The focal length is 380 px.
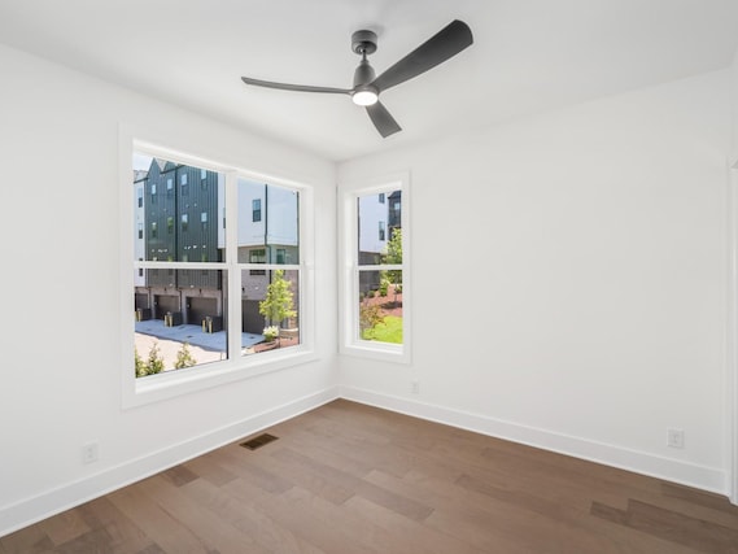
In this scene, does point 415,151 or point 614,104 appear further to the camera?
point 415,151

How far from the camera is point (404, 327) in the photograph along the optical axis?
12.7ft

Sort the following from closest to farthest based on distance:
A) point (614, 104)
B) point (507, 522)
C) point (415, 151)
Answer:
point (507, 522)
point (614, 104)
point (415, 151)

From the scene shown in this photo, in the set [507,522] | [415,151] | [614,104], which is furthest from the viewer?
[415,151]

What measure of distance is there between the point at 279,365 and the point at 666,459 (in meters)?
3.17

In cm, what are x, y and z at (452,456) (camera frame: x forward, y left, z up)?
(298, -66, -142)

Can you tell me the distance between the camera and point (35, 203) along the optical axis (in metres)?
2.22

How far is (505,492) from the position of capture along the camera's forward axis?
2.48 meters

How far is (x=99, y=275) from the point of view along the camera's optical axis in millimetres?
2484

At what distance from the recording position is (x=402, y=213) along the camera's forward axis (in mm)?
3886

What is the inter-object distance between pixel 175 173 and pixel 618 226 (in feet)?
11.5

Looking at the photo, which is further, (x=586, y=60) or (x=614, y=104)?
(x=614, y=104)

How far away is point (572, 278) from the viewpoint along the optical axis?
2.97m

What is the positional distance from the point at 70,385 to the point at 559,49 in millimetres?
3633

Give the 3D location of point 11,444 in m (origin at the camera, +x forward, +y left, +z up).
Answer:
(2.13, 2.04, -0.96)

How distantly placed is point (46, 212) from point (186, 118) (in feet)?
4.00

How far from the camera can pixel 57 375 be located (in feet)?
7.56

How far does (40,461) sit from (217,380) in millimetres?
1170

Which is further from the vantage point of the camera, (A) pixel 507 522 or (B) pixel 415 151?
(B) pixel 415 151

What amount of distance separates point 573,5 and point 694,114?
1.37 meters

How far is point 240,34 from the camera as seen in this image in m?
2.05

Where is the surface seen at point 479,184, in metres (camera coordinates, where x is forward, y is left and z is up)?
(3.42, -1.00, 0.83)

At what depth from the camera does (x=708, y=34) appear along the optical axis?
209 centimetres
